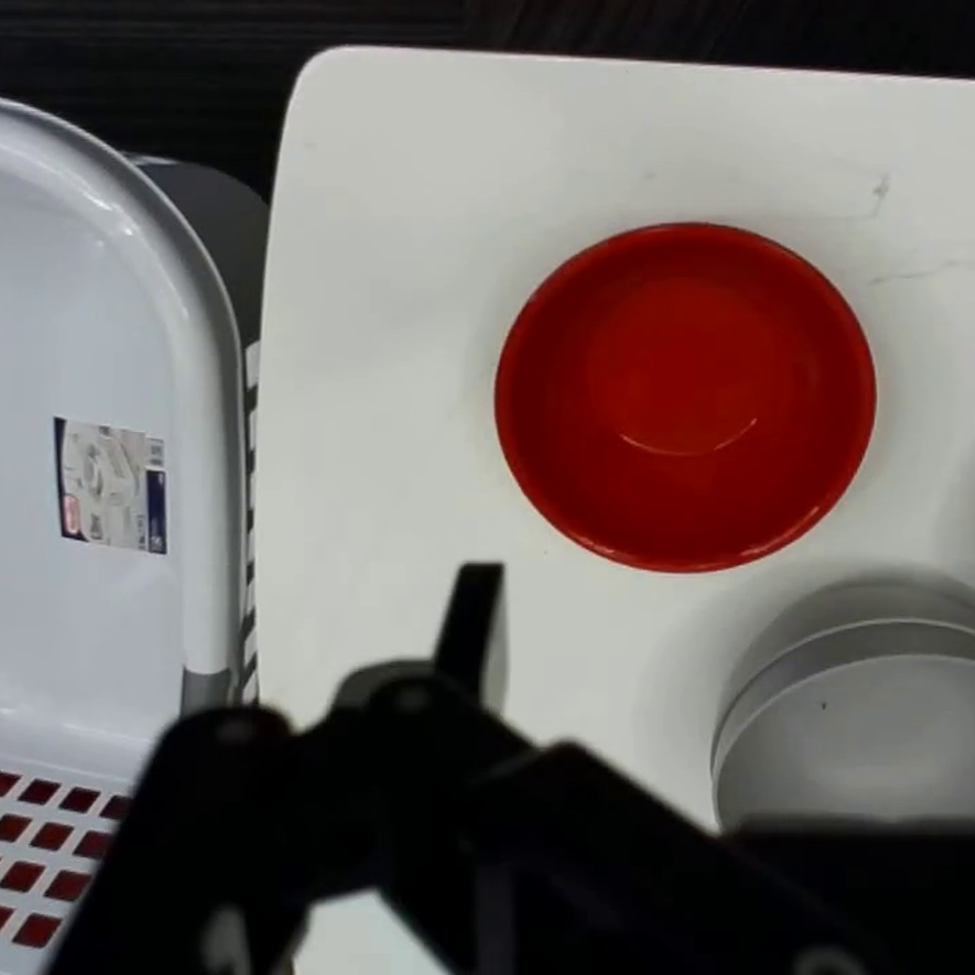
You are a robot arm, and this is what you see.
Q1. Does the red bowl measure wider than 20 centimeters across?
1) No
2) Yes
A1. 1) No

